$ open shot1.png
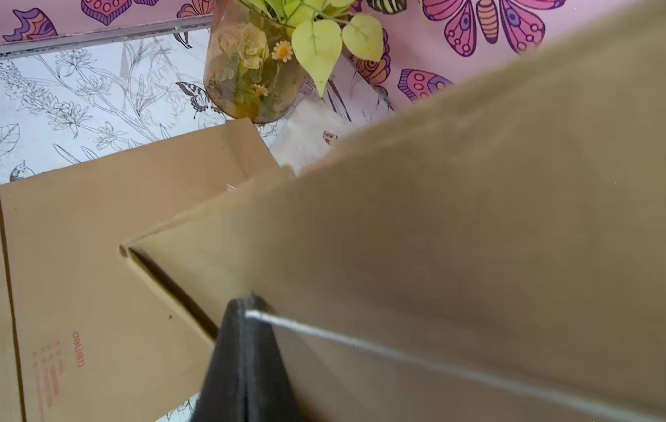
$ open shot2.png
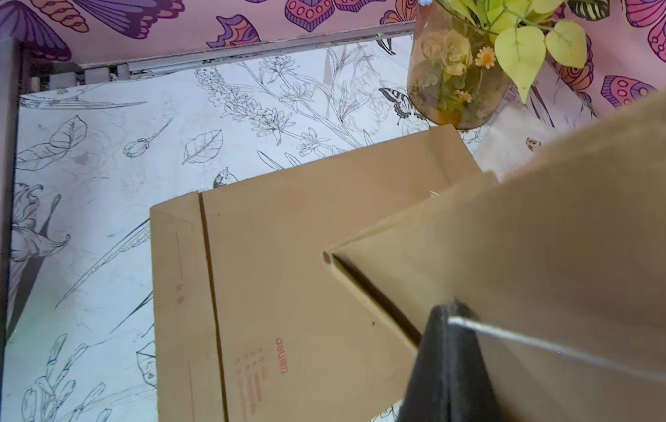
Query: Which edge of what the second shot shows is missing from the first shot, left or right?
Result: left
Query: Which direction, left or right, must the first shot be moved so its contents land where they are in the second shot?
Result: right
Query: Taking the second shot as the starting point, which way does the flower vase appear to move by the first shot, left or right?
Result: left
